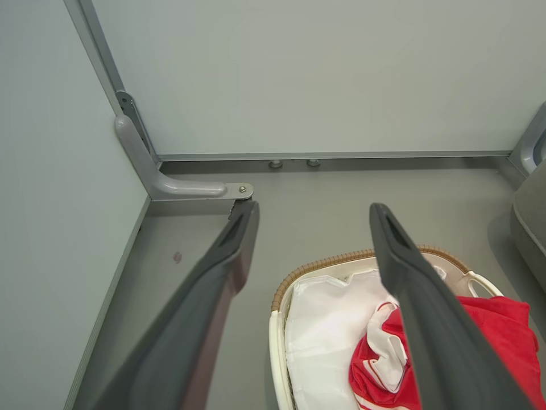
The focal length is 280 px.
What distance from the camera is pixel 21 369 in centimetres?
30.2

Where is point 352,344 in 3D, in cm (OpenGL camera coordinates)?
(12.0, -20.9, -41.0)

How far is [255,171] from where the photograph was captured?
2.515 ft

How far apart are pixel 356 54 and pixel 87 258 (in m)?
0.563

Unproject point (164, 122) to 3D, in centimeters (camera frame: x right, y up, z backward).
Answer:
(-23.1, 18.0, -62.4)

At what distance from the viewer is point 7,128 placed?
291 millimetres

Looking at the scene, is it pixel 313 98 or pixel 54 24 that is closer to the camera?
pixel 54 24

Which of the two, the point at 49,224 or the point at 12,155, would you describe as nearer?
the point at 12,155

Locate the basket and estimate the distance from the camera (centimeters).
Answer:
(310,268), 39.4 centimeters

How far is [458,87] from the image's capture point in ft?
1.826

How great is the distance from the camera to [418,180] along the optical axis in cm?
72.1

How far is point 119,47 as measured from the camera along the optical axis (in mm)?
511

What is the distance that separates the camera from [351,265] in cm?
41.4

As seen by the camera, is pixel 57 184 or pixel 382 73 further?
pixel 382 73

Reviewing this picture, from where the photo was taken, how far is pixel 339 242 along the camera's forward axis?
0.600 metres

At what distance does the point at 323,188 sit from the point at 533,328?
1.683 feet

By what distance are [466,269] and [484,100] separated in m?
0.443

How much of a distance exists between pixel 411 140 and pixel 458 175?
0.209 meters
